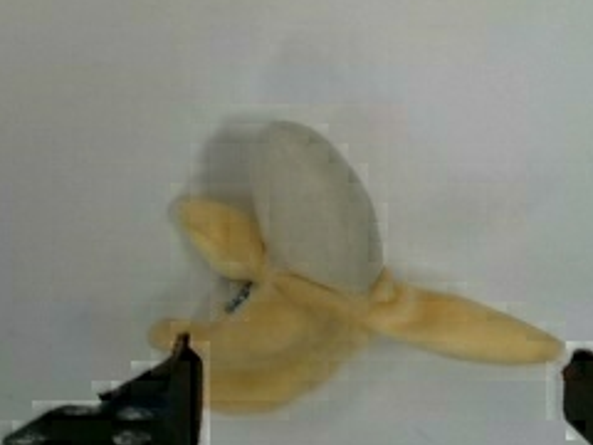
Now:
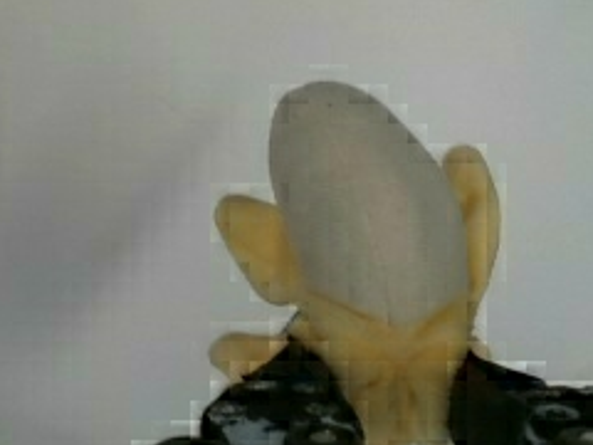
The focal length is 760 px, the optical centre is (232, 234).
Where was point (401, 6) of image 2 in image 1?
out of view
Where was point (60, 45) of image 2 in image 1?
out of view
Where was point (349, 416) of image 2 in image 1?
on the gripper
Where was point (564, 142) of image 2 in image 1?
out of view
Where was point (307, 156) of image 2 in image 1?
moved
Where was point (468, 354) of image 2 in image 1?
on the gripper
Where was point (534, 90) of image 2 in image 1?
out of view
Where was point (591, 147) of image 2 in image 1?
out of view
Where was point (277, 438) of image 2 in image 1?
on the gripper
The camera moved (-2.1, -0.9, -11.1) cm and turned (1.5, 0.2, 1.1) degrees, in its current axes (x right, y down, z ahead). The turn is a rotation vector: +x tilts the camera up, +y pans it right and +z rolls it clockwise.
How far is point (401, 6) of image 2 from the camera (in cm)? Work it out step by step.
Match in image 1: out of view, so can't triangulate
Estimated depth ≈ 36.7 cm
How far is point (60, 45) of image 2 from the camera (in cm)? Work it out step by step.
Match in image 1: out of view, so can't triangulate
Estimated depth ≈ 37.3 cm
